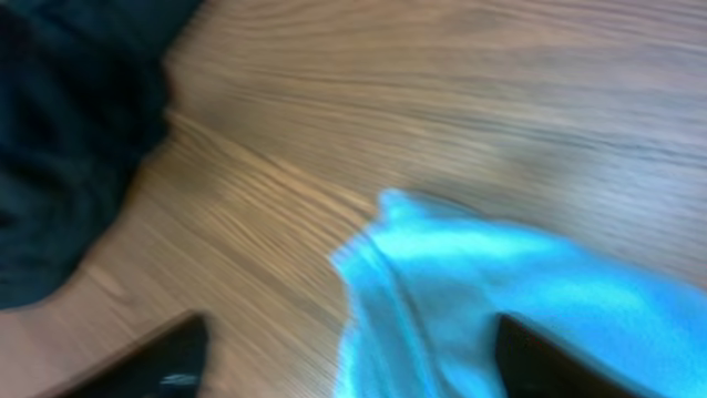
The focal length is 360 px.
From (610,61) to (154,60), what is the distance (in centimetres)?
31.8

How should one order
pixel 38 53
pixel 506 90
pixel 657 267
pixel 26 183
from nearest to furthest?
pixel 657 267
pixel 506 90
pixel 38 53
pixel 26 183

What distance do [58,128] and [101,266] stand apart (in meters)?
0.131

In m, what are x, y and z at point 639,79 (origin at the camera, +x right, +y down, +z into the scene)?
(0.128, -0.053, 0.160)

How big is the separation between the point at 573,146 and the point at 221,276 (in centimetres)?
23.6

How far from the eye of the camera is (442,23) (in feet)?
0.655

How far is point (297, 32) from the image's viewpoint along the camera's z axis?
0.242 m

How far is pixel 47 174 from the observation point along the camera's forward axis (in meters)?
0.339

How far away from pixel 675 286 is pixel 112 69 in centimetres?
38.0

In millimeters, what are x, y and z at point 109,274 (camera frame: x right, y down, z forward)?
(-221, 68, 321)

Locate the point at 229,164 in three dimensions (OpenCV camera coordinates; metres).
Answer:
(-0.091, -0.025, 0.263)

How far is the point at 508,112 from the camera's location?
0.600 feet

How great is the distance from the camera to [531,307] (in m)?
0.154

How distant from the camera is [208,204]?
27.0 cm

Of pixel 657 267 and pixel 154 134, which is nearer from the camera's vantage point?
pixel 657 267

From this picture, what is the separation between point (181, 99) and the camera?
0.949 feet

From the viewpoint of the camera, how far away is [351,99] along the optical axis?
222mm

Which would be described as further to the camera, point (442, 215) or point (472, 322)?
point (442, 215)

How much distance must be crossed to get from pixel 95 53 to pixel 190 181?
0.134 meters

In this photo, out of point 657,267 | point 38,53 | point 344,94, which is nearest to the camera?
point 657,267

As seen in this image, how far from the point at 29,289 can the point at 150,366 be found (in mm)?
411

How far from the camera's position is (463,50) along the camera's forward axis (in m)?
0.194

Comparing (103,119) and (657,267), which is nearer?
(657,267)
